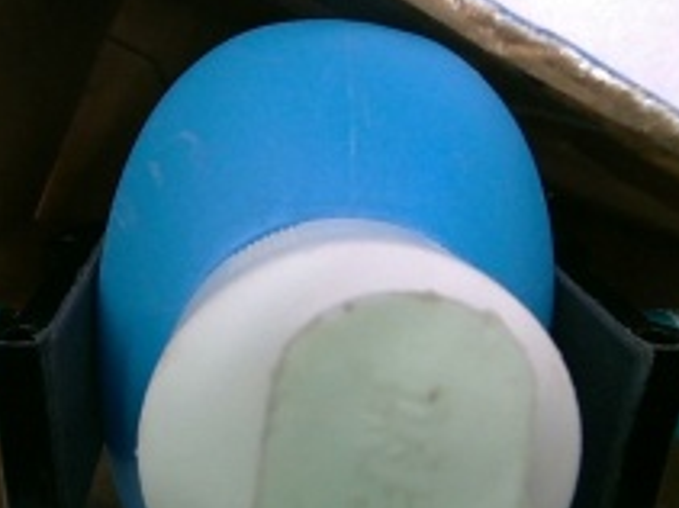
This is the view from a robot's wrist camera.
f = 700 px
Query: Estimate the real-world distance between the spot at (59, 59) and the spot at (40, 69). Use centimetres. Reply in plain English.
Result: I get 1.5 centimeters.
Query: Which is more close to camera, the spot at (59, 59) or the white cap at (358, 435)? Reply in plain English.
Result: The white cap at (358, 435) is nearer.
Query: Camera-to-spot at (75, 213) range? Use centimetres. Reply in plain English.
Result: Approximately 24.2 centimeters.
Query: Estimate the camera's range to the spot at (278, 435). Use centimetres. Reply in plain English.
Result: Roughly 6.0 centimeters.
